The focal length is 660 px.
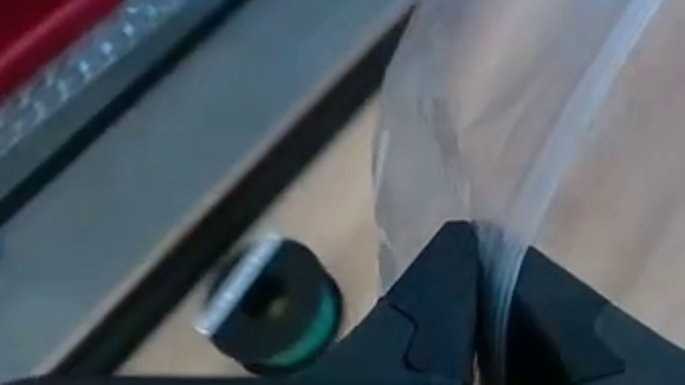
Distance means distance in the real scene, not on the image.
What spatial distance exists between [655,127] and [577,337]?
289 millimetres

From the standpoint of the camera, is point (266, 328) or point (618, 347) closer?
point (618, 347)

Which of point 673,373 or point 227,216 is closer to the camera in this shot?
point 673,373

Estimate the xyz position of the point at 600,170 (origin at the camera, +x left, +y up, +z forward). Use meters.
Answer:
(-0.128, 0.011, 0.318)

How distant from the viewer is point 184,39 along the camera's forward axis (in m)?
1.733

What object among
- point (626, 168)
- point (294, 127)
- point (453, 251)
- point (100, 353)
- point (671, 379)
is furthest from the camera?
point (294, 127)

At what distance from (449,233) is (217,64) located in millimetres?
1626

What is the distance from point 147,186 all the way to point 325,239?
3.969 feet

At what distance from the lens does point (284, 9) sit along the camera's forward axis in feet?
5.582

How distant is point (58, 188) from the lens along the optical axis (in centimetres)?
159.4

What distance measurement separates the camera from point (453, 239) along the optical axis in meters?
0.097

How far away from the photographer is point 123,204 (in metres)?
1.521

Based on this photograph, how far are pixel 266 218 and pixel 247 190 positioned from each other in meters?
0.021

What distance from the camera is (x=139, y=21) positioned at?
150.0 centimetres

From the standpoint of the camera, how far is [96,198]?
5.074 feet

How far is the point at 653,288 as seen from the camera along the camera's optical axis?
0.308m

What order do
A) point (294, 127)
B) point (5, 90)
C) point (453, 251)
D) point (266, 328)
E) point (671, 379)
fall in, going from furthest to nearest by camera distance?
point (5, 90)
point (294, 127)
point (266, 328)
point (453, 251)
point (671, 379)

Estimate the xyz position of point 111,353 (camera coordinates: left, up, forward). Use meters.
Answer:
(0.126, -0.088, 0.382)

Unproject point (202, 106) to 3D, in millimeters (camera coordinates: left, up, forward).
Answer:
(330, 207, 1602)

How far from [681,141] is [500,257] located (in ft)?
0.905

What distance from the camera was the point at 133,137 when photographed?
1611 millimetres

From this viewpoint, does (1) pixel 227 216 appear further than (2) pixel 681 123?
Yes

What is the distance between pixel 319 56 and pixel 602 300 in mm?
1556
